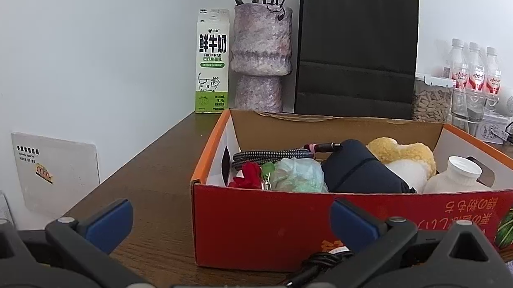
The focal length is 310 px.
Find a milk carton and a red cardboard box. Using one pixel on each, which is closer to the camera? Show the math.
Milk carton: pixel (212, 63), depth ≈ 66.1 cm
Red cardboard box: pixel (245, 230), depth ≈ 19.5 cm
Compare the depths: 19.5 < 66.1
Closer: red cardboard box
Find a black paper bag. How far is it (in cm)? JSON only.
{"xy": [357, 24], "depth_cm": 57.5}
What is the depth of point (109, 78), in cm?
82.4
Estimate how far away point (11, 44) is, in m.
0.866
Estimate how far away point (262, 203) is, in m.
0.187
